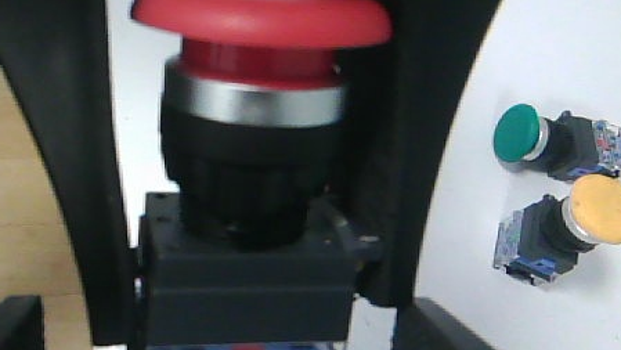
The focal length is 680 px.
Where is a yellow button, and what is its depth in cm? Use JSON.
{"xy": [603, 205], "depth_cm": 37.1}
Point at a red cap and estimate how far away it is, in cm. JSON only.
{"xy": [271, 35], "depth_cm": 8.9}
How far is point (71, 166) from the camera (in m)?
0.095
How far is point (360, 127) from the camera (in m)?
0.115
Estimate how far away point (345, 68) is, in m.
0.117
